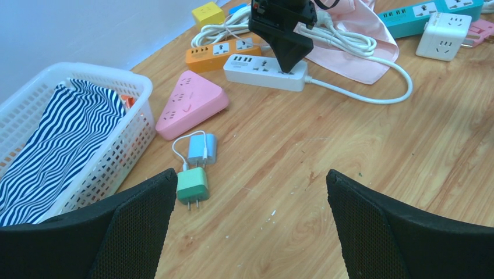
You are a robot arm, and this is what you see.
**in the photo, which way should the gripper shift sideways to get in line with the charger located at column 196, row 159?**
left

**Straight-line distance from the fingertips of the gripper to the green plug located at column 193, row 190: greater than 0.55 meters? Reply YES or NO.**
NO

